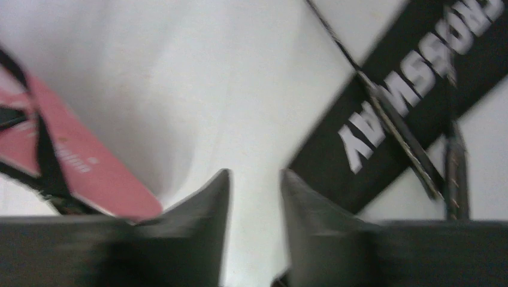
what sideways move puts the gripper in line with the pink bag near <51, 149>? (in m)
Just about 0.216m left.

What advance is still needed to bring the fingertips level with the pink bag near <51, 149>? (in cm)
Around 8.6cm to go.

